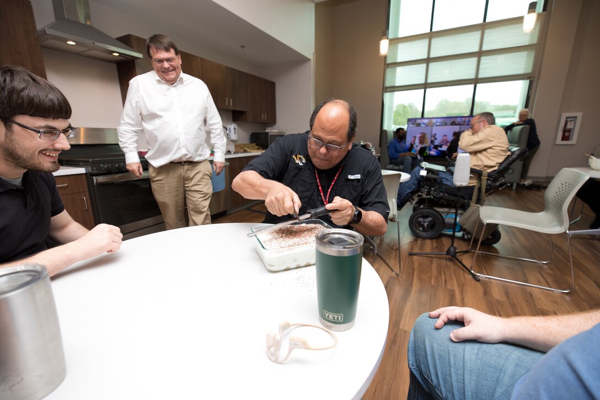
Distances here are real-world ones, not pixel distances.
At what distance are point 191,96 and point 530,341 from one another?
2.34 metres

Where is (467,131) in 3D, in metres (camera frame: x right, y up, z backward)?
(2.27, 0.92, -3.56)

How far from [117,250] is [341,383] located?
802mm

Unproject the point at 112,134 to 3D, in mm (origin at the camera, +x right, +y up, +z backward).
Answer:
(-2074, 721, -2916)

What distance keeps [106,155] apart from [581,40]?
9062 mm

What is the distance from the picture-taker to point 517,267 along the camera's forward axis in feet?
7.84

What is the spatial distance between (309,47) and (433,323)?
5.18 m

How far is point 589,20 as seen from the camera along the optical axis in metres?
5.55

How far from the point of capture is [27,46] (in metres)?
2.00

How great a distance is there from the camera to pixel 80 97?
272 centimetres

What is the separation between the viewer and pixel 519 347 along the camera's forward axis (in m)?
0.63

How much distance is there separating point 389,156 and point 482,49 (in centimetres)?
366

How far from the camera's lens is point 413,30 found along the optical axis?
7.29m

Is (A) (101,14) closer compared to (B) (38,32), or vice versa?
(B) (38,32)

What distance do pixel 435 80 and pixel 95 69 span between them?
296 inches

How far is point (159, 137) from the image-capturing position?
2.02 meters

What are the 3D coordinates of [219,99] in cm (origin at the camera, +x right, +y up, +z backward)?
(-121, 151, -396)

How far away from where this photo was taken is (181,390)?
1.34 ft

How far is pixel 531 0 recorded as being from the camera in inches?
240

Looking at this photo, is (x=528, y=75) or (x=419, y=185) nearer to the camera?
(x=419, y=185)

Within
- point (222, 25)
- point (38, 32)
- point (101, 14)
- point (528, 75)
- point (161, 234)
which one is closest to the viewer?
point (161, 234)

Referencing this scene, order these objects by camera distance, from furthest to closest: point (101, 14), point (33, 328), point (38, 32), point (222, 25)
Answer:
point (222, 25) → point (101, 14) → point (38, 32) → point (33, 328)
